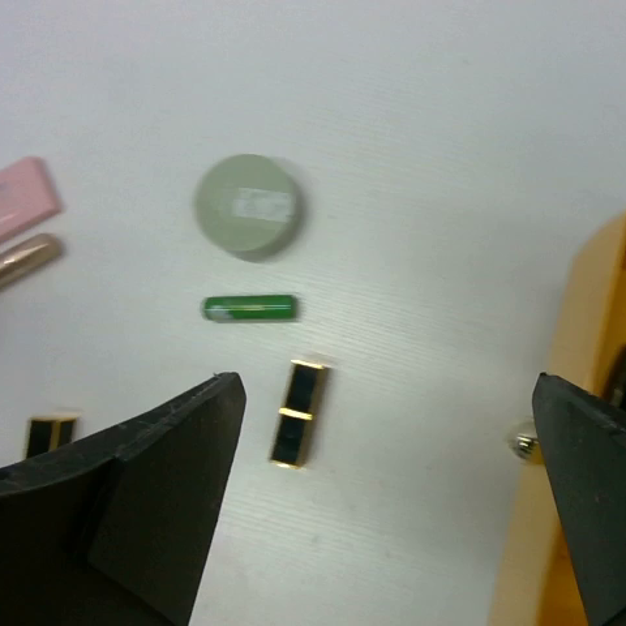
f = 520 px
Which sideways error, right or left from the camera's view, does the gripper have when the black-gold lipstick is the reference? right
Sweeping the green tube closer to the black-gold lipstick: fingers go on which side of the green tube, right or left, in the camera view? right
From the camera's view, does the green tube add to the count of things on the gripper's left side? yes
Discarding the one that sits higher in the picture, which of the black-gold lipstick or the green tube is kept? the black-gold lipstick
